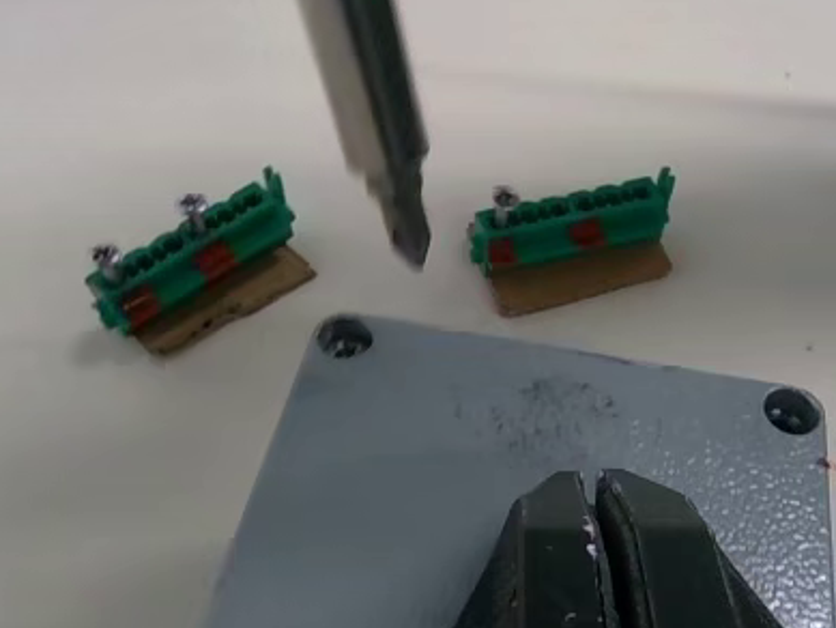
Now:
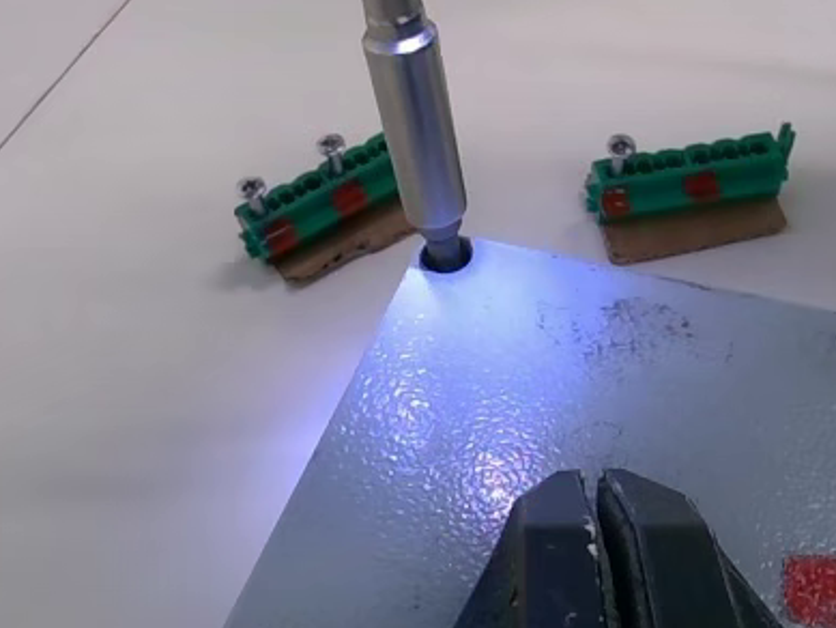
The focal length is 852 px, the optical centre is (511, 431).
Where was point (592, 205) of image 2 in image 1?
[476, 256]
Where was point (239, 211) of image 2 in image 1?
[91, 280]
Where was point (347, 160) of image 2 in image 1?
[209, 218]
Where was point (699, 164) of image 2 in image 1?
[583, 211]
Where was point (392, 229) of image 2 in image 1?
[266, 289]
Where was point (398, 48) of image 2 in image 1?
moved
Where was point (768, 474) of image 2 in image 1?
hidden
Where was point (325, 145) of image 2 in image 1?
[184, 204]
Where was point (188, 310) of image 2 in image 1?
[39, 393]
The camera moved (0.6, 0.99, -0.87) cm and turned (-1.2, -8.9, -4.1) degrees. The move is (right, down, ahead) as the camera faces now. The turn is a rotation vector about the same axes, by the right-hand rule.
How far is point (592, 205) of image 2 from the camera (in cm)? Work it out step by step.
In image 1: (476, 256)
Lens distortion: small
Corrected for the turn = (476, 256) rotated by (1.2, 8.9, 4.1) degrees = (622, 239)
Shift in y = 239 - 205 = 34 px
Pixels from centre = 239 - 431 = -192 px
Depth = (focal length · move down - pixels from centre · move ahead) / shift = (852 · 0.99 - (-192) · (-0.87)) / 34 = (843.48 - 167.04) / 34 = 676.44 / 34 = 19.9 cm
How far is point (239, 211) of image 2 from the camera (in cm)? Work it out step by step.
In image 1: (91, 280)
Lens distortion: small
Corrected for the turn = (91, 280) rotated by (1.2, 8.9, 4.1) degrees = (255, 248)
Shift in y = 248 - 211 = 37 px
Pixels from centre = 248 - 431 = -183 px
Depth = (focal length · move down - pixels from centre · move ahead) / shift = (852 · 0.99 - (-183) · (-0.87)) / 37 = (843.48 - 159.21) / 37 = 684.27 / 37 = 18.5 cm
